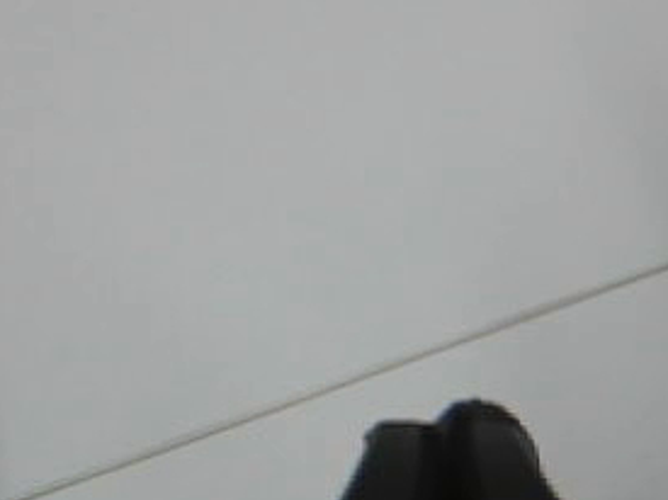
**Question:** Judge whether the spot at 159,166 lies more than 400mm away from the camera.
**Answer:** Yes

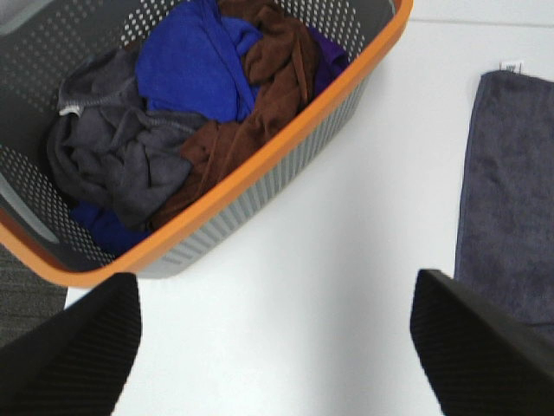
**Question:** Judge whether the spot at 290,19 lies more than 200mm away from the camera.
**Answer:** Yes

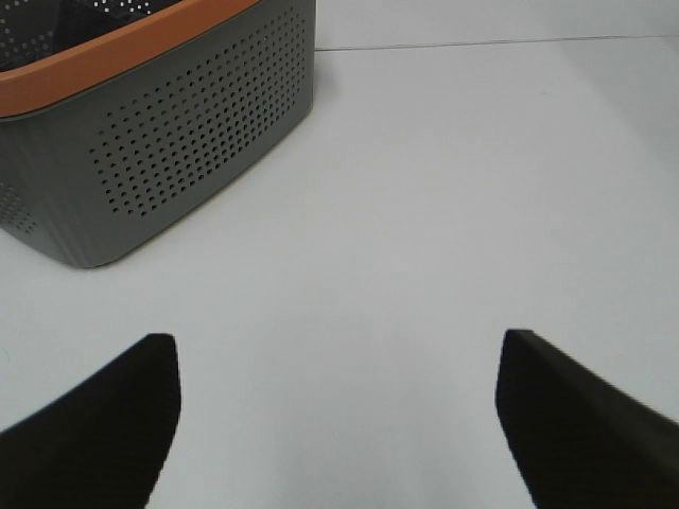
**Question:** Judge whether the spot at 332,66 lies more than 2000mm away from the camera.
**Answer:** No

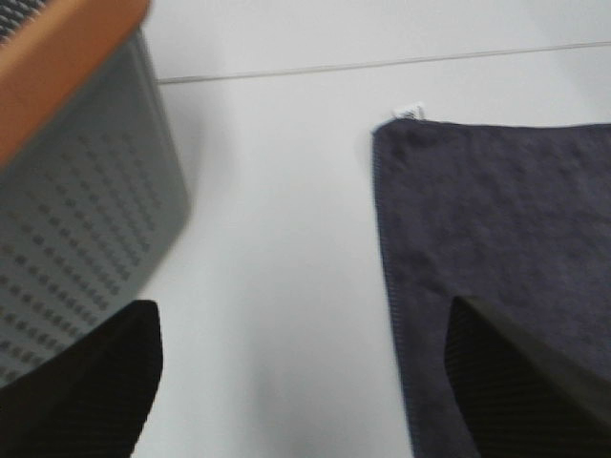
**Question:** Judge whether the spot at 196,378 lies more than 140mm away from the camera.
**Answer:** Yes

